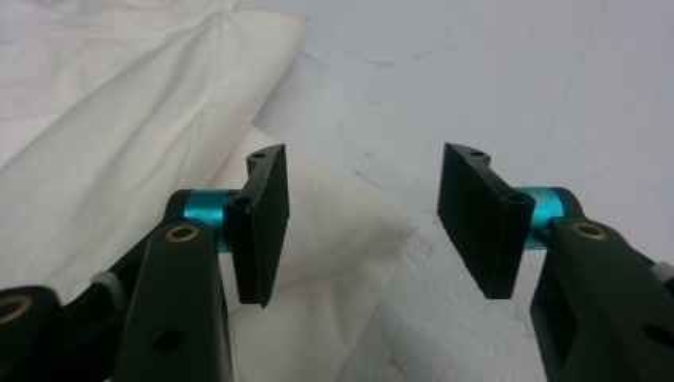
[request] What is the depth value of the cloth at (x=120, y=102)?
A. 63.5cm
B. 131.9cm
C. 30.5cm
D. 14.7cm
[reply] D
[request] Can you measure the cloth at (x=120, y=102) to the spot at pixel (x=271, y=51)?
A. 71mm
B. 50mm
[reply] A
